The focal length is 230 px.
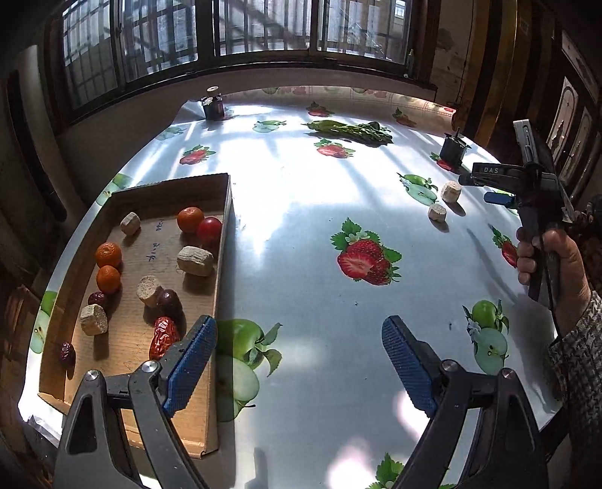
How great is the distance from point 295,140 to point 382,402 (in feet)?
1.48

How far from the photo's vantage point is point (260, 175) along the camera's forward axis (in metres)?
0.34

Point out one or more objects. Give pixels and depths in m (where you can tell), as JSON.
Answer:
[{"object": "tablecloth", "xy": [301, 210], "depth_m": 0.287}, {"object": "red fruit", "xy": [210, 229], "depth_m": 0.229}, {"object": "cardboard tray", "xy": [221, 210]}]

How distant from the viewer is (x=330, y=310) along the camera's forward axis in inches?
7.99

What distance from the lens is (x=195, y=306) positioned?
0.644 feet

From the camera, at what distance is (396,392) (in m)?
0.15

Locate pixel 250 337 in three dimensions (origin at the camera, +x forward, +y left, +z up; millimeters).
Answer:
(184, 42, -71)

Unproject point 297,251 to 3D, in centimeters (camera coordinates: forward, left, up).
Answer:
(24.6, 0.2, 0.2)

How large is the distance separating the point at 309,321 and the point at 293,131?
1.401 ft

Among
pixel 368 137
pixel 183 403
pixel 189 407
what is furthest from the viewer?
pixel 368 137

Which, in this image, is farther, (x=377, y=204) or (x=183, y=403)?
(x=377, y=204)

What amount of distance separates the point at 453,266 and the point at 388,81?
129.2cm

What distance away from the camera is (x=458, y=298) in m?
0.21

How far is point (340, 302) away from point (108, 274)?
0.24m

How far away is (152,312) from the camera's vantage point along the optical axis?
0.19 metres

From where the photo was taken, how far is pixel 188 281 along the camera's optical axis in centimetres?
21.3

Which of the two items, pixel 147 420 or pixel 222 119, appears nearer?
pixel 147 420

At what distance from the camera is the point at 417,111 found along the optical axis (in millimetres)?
567
